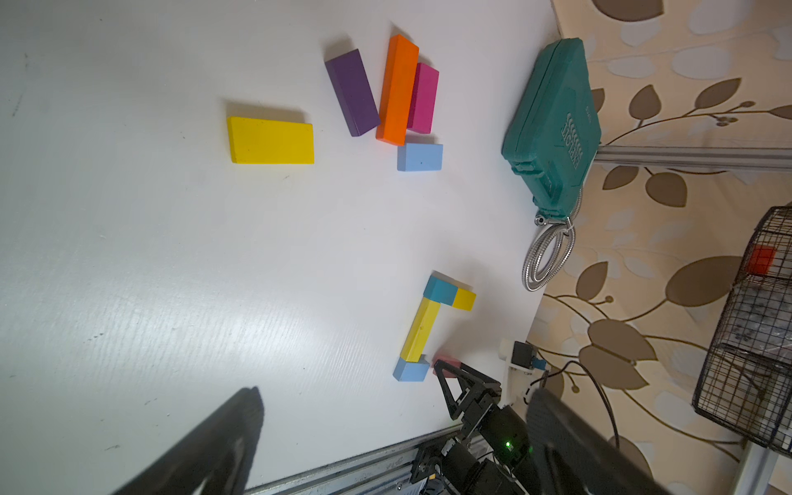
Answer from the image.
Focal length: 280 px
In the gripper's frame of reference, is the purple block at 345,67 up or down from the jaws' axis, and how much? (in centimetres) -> The up/down move of the end effector in its own frame that lines it up with the purple block at 345,67 is 10.9 cm up.
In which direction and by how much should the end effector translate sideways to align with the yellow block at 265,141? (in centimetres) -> Seen from the wrist camera, the yellow block at 265,141 is offset from the fingertips by 9.7 cm to the left.
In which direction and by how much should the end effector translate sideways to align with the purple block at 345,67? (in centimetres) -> Seen from the wrist camera, the purple block at 345,67 is offset from the fingertips by 4.2 cm to the left.
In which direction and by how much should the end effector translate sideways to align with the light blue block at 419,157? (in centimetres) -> Seen from the wrist camera, the light blue block at 419,157 is offset from the fingertips by 2.7 cm to the right.
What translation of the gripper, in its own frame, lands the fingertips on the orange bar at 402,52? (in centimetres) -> Measured from the fingertips in the gripper's own frame, the orange bar at 402,52 lies 0.7 cm to the right, 12.3 cm up and 25.0 cm forward.
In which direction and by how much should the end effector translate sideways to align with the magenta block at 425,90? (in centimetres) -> Seen from the wrist camera, the magenta block at 425,90 is offset from the fingertips by 3.1 cm to the right.
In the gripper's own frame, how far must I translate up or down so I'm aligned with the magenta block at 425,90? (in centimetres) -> In the gripper's own frame, the vertical correction needed to align with the magenta block at 425,90 is 9.4 cm up.
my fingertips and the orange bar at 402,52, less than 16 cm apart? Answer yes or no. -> no
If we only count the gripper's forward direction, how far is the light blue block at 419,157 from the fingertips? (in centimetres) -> Measured along the approach axis, the fingertips are short of the light blue block at 419,157 by 25.4 cm.
